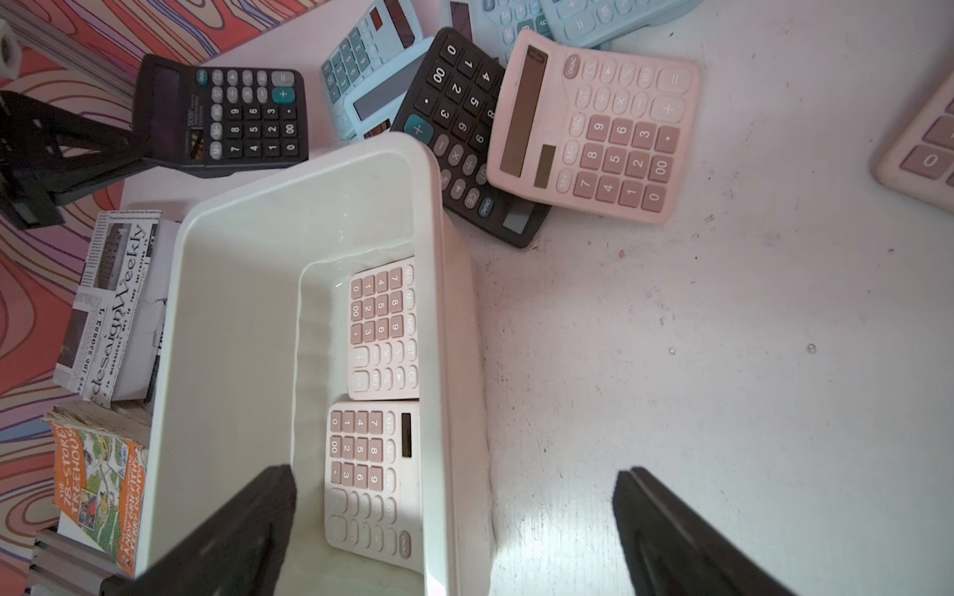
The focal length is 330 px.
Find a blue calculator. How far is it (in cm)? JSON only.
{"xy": [588, 23], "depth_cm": 28.2}
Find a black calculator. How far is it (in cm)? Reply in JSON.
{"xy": [220, 120], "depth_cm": 31.2}
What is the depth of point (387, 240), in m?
0.289
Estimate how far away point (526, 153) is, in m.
0.269
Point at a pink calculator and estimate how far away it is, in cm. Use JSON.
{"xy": [594, 118], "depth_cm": 26.4}
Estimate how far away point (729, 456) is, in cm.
22.4
